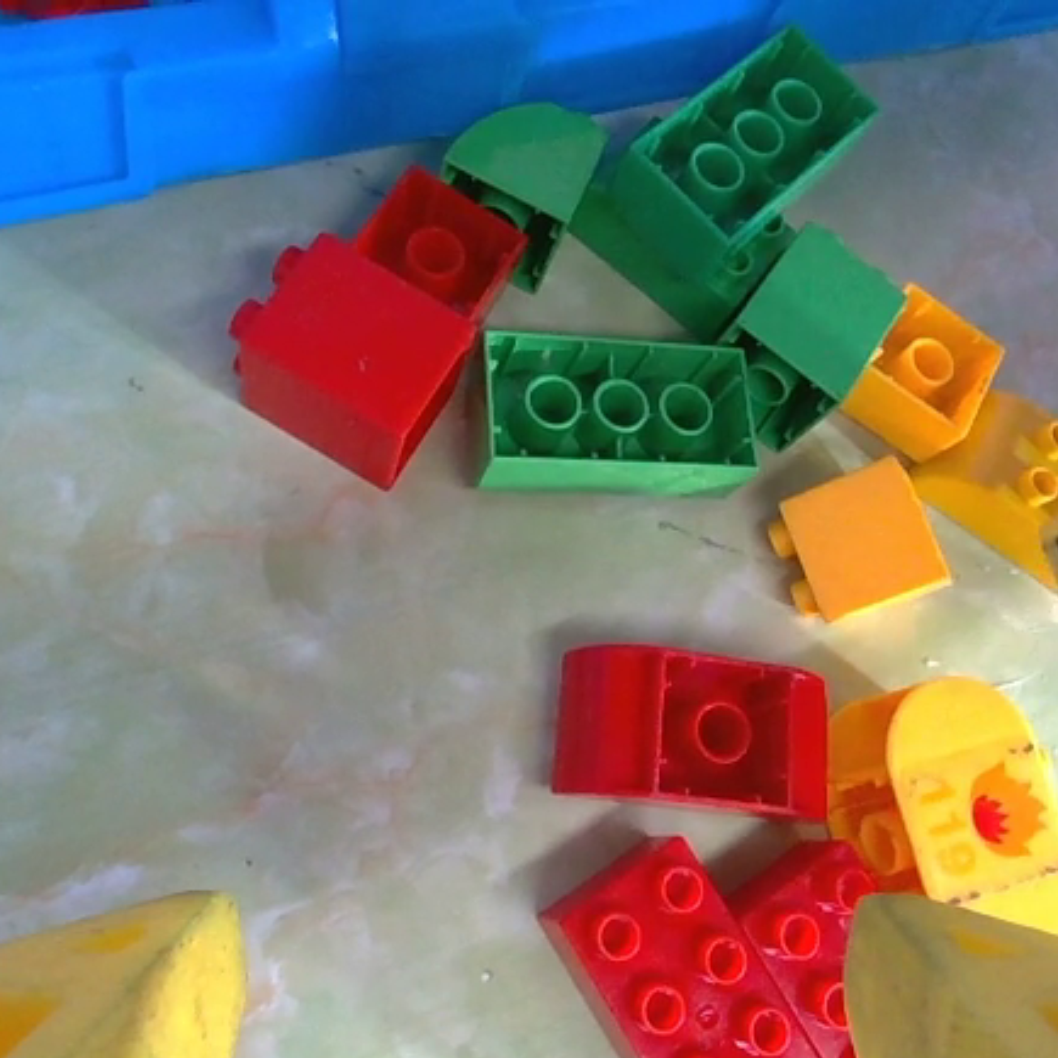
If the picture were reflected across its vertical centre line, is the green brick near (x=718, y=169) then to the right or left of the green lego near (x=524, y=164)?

left

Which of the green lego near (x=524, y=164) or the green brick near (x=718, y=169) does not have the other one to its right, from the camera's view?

the green brick

